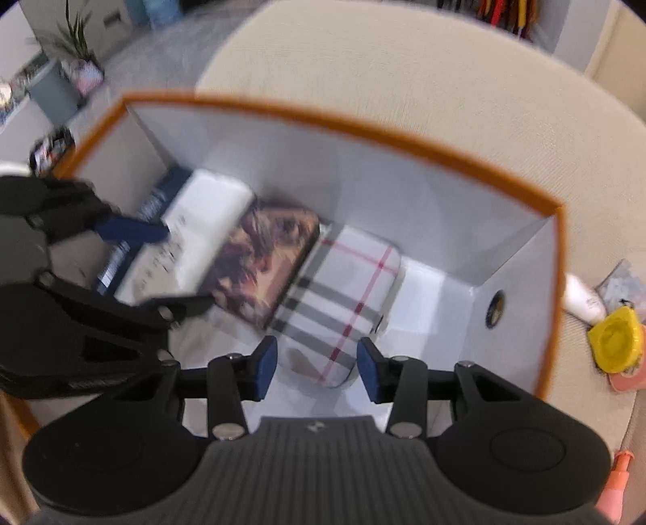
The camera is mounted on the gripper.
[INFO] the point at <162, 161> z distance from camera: 8.6 in.
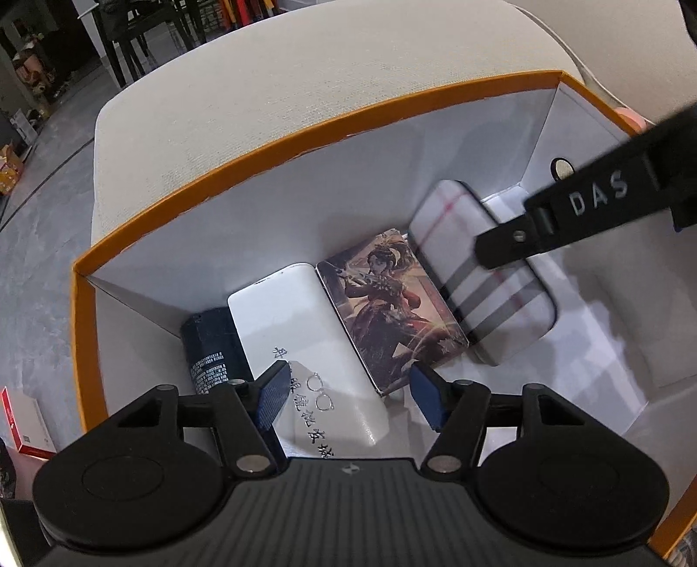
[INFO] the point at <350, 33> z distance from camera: 8.7 in.
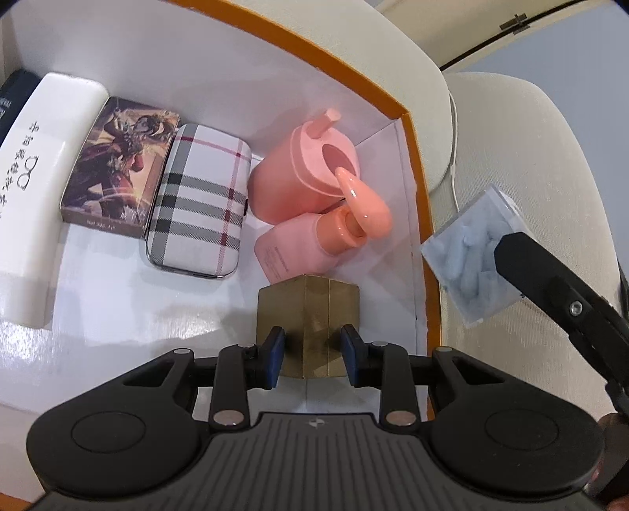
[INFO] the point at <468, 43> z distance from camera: 51.6 in.
